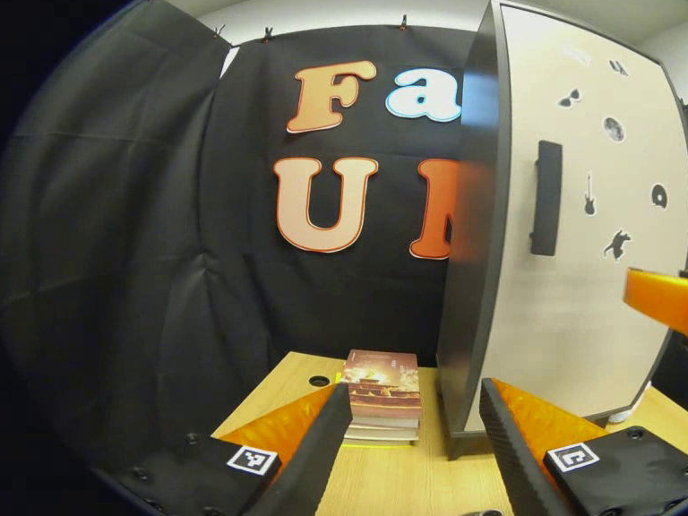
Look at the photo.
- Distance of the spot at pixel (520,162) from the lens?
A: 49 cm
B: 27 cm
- B
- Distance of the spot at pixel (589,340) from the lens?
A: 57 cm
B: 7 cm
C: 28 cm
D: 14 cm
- C
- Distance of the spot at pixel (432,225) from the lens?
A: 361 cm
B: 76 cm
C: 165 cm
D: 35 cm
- B
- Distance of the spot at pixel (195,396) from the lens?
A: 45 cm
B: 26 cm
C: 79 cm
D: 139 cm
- C
